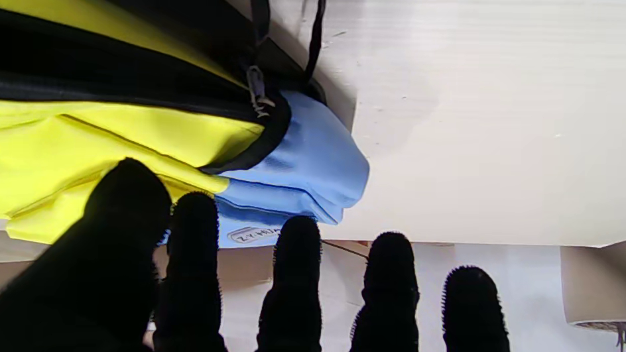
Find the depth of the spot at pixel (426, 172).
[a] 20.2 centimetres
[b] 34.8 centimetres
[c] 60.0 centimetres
[b]
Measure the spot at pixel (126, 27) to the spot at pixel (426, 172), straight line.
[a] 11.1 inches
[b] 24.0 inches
[a]
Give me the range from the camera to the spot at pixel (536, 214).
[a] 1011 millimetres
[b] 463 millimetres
[b]
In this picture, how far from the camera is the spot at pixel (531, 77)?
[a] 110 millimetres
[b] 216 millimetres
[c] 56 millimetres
[b]
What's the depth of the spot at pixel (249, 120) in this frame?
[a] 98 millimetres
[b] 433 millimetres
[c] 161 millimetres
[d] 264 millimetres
[c]
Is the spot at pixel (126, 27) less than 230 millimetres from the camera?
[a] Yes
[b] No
[a]
